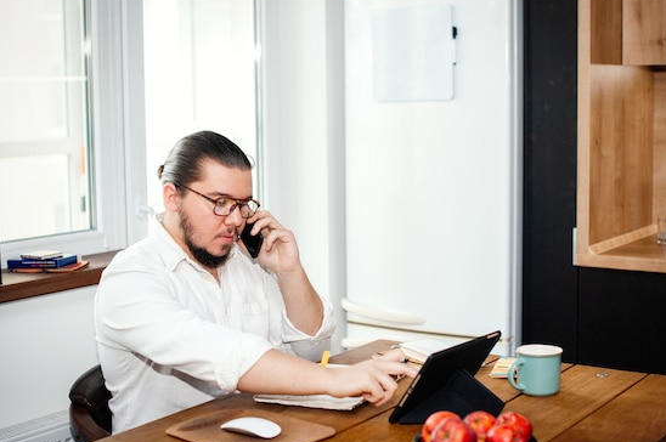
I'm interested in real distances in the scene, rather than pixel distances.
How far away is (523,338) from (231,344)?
6.15 feet

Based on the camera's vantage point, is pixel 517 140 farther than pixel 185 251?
Yes

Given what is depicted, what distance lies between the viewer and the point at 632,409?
81.3 inches

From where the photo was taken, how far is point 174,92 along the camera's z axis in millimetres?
3666

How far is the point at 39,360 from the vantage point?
2.98 m

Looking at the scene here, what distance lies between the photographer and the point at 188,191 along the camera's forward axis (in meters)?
2.43

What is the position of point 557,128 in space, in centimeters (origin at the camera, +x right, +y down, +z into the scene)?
(78, -32, 354)

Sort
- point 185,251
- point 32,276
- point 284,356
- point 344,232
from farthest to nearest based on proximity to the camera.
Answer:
point 344,232 > point 32,276 > point 185,251 > point 284,356

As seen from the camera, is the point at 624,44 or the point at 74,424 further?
the point at 624,44

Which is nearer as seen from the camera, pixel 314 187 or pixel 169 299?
pixel 169 299

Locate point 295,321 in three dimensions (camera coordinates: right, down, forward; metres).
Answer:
(-0.10, 0.26, 2.67)

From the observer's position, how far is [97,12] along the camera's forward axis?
3277mm

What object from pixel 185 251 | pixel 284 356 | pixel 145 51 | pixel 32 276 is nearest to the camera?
pixel 284 356

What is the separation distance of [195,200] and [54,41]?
1.08m

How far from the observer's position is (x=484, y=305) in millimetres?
3650

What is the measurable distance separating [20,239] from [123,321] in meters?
1.04

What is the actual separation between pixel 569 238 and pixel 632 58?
682mm

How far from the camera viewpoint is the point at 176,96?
3.68 metres

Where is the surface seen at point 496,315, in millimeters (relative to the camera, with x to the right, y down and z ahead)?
(582, 335, 3635)

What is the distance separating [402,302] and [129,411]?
1.60m

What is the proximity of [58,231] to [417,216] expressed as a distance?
1271 mm

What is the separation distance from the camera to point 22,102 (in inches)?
123

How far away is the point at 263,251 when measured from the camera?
2.67m
